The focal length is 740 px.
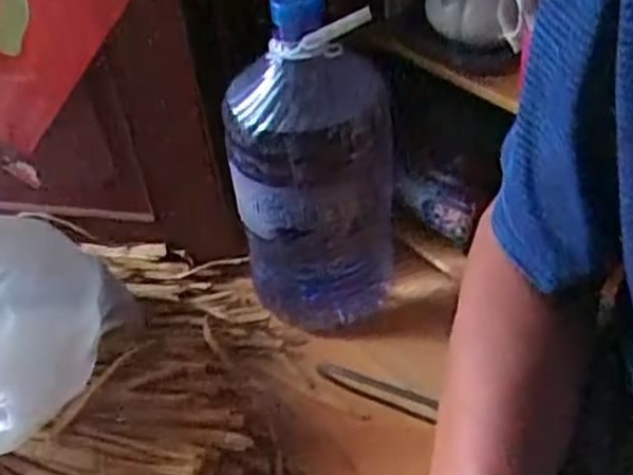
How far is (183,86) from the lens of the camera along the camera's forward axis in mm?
984

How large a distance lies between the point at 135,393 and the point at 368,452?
323 mm

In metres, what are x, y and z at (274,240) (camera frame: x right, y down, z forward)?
(-0.058, 0.005, 1.021)

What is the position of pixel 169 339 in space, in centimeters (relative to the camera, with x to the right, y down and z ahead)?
(-20.7, 14.3, 103.9)

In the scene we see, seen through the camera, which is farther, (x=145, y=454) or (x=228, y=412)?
(x=228, y=412)

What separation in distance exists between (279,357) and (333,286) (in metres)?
0.13

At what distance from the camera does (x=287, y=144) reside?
0.93 metres

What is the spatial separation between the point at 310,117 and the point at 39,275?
38.3cm

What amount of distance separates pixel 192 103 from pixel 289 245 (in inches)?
9.57

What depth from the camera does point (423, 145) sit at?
103.6cm

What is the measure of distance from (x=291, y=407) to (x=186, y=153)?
0.41m

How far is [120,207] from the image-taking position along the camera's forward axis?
1176mm

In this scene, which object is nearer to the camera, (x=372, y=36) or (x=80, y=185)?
(x=372, y=36)

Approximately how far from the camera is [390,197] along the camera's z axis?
1060 millimetres

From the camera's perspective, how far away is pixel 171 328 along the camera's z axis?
1.07m

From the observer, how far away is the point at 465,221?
110.8 cm

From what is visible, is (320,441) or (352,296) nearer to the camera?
(320,441)

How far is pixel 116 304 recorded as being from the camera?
1.06m

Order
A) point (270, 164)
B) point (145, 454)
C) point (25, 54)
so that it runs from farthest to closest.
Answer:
point (25, 54)
point (270, 164)
point (145, 454)

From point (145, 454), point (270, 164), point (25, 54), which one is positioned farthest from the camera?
point (25, 54)

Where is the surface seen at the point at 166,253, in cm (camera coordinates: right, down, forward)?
(-24.9, 2.7, 123.0)

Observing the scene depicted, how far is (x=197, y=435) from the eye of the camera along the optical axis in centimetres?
89.2

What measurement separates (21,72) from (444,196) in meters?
0.65
